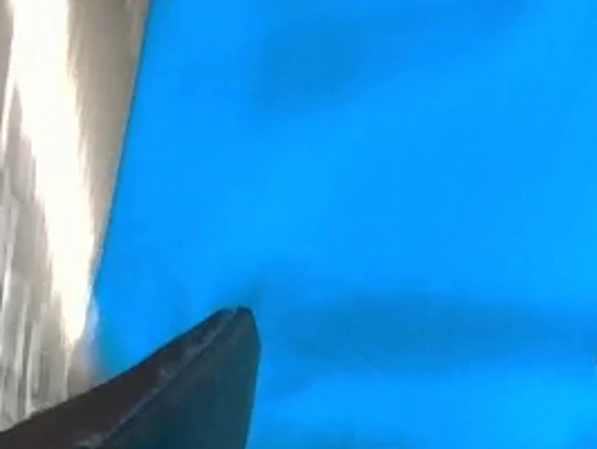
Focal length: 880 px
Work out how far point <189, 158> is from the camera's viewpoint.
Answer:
~27.3 centimeters.
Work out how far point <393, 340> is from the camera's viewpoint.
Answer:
~29.9 centimeters.
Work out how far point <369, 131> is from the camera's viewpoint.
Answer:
~27.4 centimeters.
